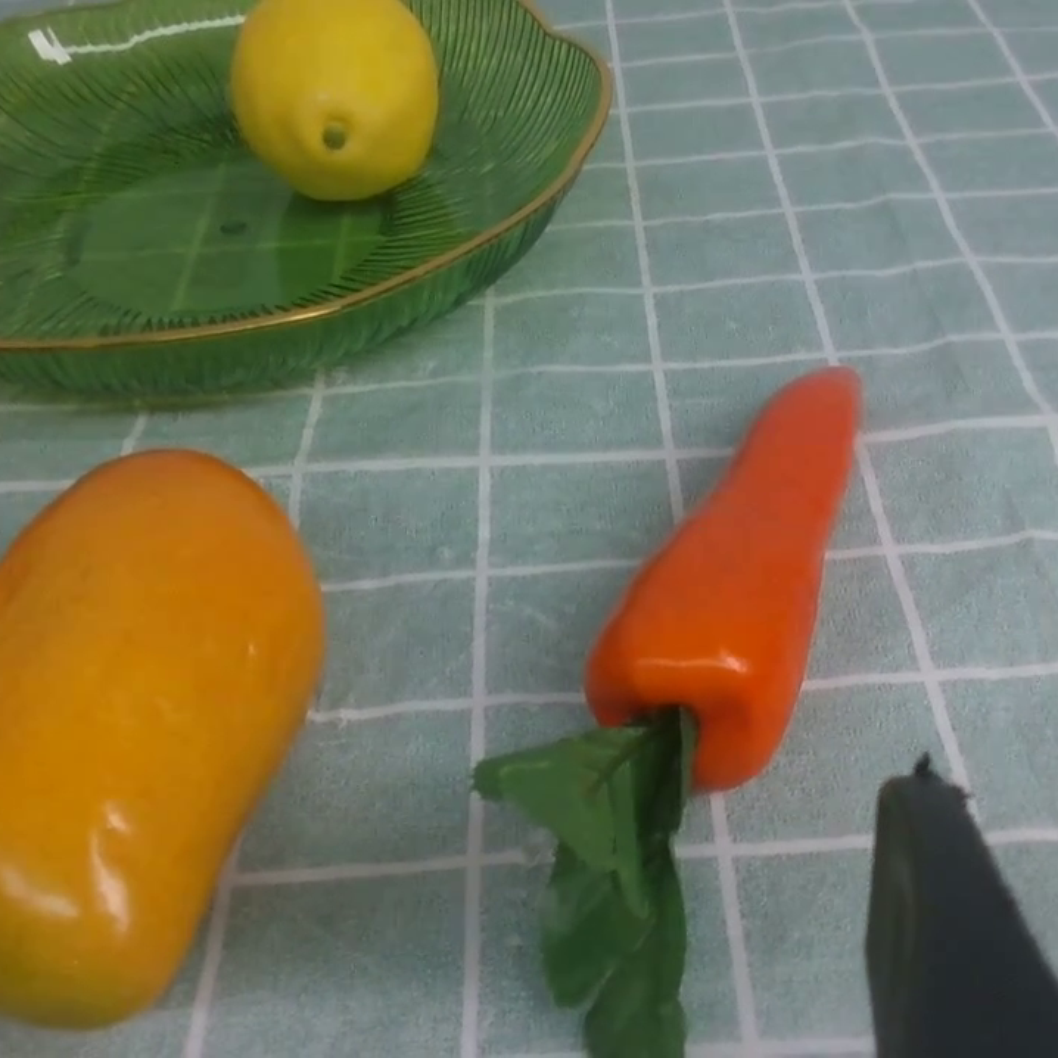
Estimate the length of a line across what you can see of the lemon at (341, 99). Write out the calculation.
Real span ~ 6.4 cm
Edge pixels: (232, 99), (438, 99)
Apparent span = 438 - 232 = 206 px
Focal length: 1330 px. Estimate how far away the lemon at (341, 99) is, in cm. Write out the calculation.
Depth = focal length * real span / apparent span = 1330 * 6.4 / 206 = 41.3 cm
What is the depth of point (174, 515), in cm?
25.9
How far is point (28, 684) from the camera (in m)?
0.23
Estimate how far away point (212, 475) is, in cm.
27.9
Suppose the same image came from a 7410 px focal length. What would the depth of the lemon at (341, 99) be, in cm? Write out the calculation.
Depth = focal length * real span / apparent span = 7410 * 6.4 / 206 = 230.2 cm
